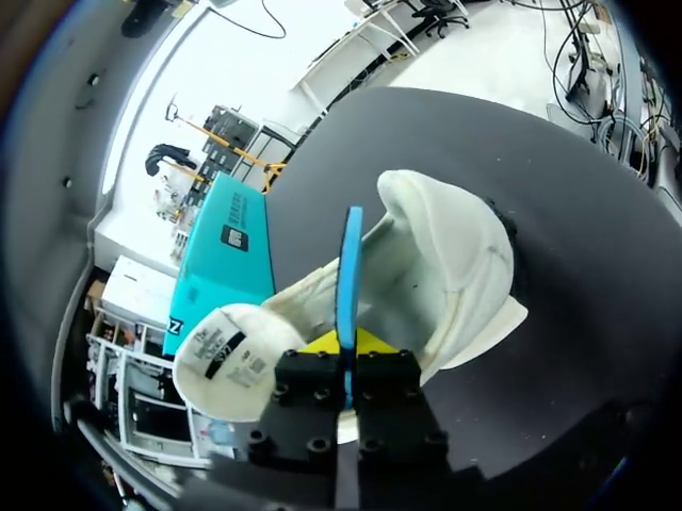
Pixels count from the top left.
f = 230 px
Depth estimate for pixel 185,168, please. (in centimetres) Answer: 194.8
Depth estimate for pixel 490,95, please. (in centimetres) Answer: 99.3
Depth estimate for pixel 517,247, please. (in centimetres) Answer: 12.9
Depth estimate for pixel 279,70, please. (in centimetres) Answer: 202.3
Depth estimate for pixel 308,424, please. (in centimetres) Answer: 5.1
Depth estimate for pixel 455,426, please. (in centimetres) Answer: 10.9
